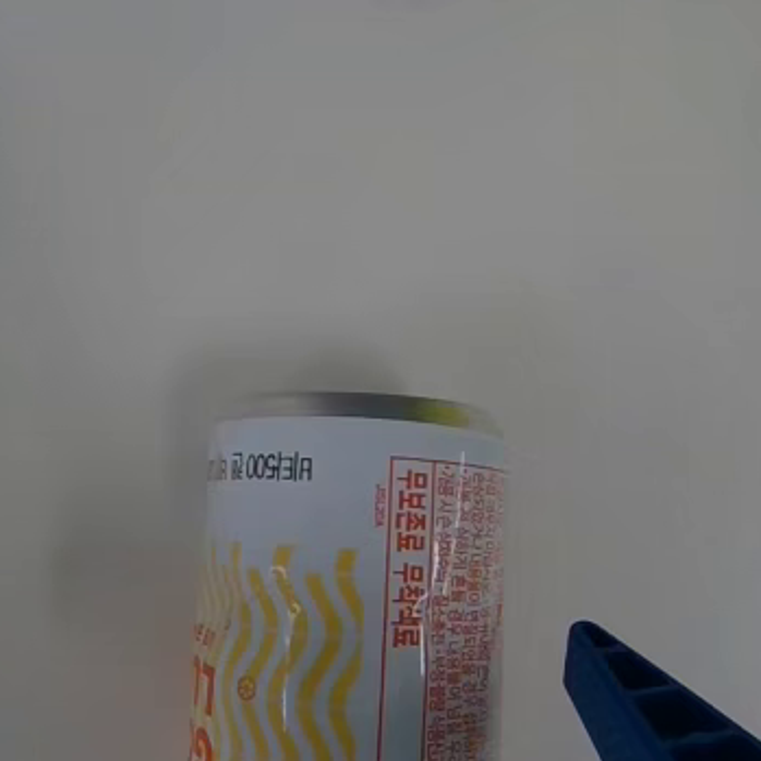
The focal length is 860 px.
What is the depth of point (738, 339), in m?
0.20
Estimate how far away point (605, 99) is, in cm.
20.2
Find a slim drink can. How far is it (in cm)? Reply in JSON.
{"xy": [336, 738], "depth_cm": 12.3}
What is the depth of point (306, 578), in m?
0.13
